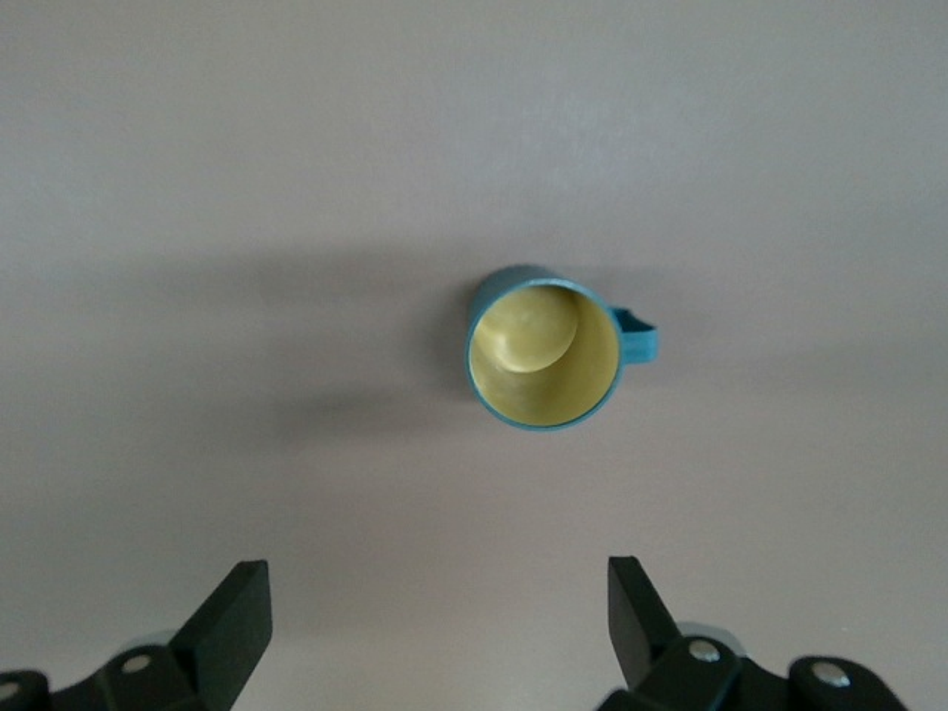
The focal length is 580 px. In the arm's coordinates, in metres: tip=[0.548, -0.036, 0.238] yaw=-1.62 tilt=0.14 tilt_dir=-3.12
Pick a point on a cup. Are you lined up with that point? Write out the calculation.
Cup: at (548, 351)
Going straight down, the gripper lands at: (454, 358)
Gap right in the picture ≈ 0.065 m
Gap up in the picture ≈ 0.004 m
Picture right, in the arm's axes = (cos(yaw), sin(yaw)) = (cos(-1.62), sin(-1.62)) = (-0.049, -0.999)
Picture up, in the arm's axes = (-sin(yaw), cos(yaw)) = (0.999, -0.049)
Move = gap right * picture right + gap up * picture up = 0.065 * (-0.049, -0.999) + 0.004 * (0.999, -0.049) = (0.001, -0.065) m
Goal = tip + move = (0.548, -0.036) + (0.001, -0.065) = (0.549, -0.101) m
Length of the move = sqrt(0.001^2 + (-0.065)^2) = 0.065 m
Lined up (within 0.02 m)? 0.065 >= 0.02, so no
